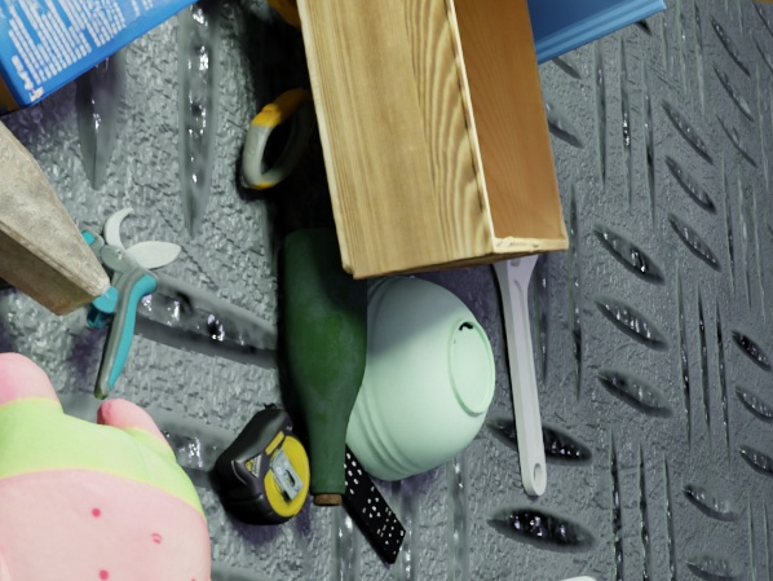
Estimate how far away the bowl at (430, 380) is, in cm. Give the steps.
Edges: (412, 276), (412, 477)
Actual size across the view ≈ 14.1 cm
Size in pixels = 477 - 276 = 201 px
Focal length ≈ 1190 px
Depth = focal length · actual size / size in pixels = 1190 · 14.1 / 201 = 83.5 cm
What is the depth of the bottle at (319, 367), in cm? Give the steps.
Edges: (324, 228), (324, 505)
Actual size across the view ≈ 17.5 cm
Size in pixels = 505 - 228 = 277 px
Depth = focal length · actual size / size in pixels = 1190 · 17.5 / 277 = 75.2 cm
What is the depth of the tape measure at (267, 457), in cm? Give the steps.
Edges: (270, 403), (270, 525)
Actual size across the view ≈ 7.2 cm
Size in pixels = 525 - 403 = 122 px
Depth = focal length · actual size / size in pixels = 1190 · 7.2 / 122 = 70.2 cm
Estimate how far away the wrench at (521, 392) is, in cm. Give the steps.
Edges: (516, 257), (527, 495)
Actual size across the view ≈ 21.1 cm
Size in pixels = √((527 - 516)² + (495 - 257)²) = 238 px
Depth = focal length · actual size / size in pixels = 1190 · 21.1 / 238 = 105.5 cm
